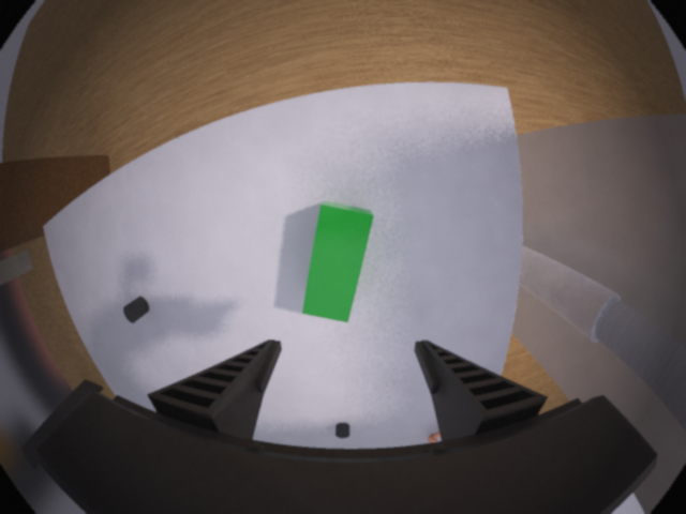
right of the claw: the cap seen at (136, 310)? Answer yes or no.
no
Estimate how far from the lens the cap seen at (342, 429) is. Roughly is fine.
approximately 291mm
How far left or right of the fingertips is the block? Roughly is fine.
left: 9mm
